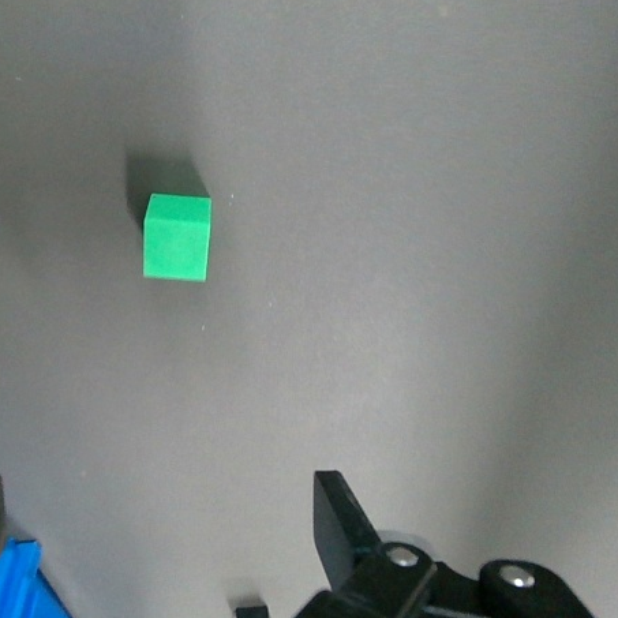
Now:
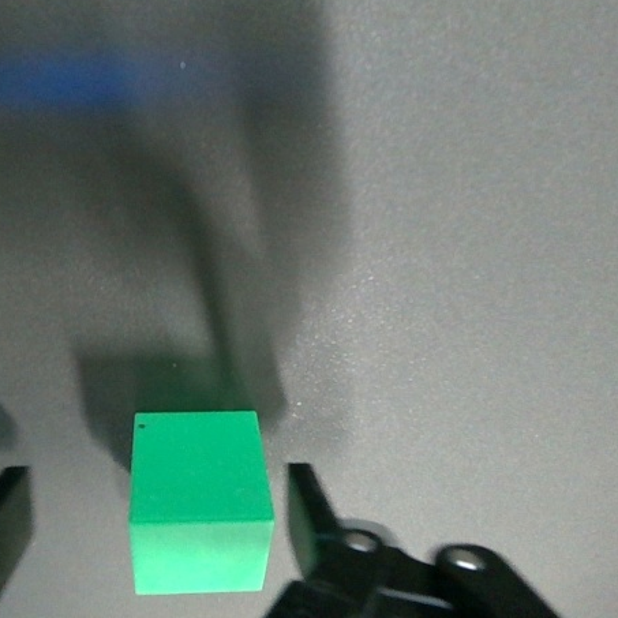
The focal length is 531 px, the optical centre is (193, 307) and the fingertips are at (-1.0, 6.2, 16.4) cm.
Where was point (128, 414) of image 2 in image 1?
[148, 192]
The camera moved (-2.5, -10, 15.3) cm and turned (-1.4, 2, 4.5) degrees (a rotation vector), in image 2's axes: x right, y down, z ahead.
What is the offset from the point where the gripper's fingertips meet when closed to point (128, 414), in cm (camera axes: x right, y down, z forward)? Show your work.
Same point in image 1: (148, 192)
Lens distortion: small
With the camera's turn undone = (148, 192) rotated by (1.4, -2, -4.5) degrees = (119, 183)
Disparity in y = 183 − 414 = -231 px
Pixels from centre = 183 − 307 = -124 px
Depth = (focal length × move down − pixels from centre × move ahead) / disparity = (531 × (-10) − (-124) × 15.3) / (-231) = (-5310 − (-1897.2)) / (-231) = -3412.8 / (-231) = 14.8 cm
Right of the camera = (x − centre x) × depth / focal length = (128 − 193) × 14.8 / 531 = -1.8 cm
Down from the camera = (y − centre y) × depth / focal length = (414 − 307) × 14.8 / 531 = 3.0 cm
Offset = (right, down, depth) − fingertips = (-1.8, 3.0, 14.8) − (-1.0, 6.2, 16.4) = (-0.8, -3.2, -1.6) cm
Between the fingers? no
